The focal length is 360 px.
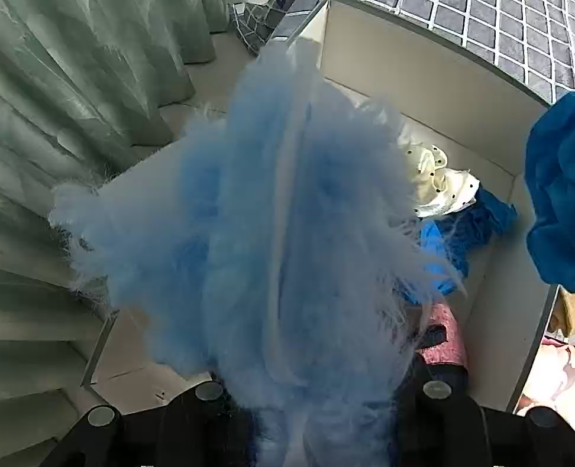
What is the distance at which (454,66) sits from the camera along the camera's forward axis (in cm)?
20.7

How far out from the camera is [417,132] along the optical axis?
279mm

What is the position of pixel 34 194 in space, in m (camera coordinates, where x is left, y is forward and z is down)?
(0.362, 0.424, -0.054)

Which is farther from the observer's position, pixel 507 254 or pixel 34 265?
pixel 34 265

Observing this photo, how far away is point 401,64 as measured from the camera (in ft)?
0.77

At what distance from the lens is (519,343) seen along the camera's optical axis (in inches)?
6.50

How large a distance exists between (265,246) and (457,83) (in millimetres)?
227

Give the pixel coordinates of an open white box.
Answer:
[526, 266]

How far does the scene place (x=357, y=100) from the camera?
28.6cm

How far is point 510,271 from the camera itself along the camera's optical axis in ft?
0.70

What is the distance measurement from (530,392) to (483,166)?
0.19 m

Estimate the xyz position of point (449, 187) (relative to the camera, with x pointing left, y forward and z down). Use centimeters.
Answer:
(-9.8, 20.4, -2.8)

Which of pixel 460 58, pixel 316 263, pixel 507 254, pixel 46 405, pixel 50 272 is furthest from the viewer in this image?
pixel 46 405

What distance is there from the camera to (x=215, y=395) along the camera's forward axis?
75 mm

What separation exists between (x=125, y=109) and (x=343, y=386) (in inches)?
31.09

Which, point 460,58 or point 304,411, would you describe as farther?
point 460,58

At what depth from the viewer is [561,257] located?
8.6 cm

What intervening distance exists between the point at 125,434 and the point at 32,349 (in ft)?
2.36
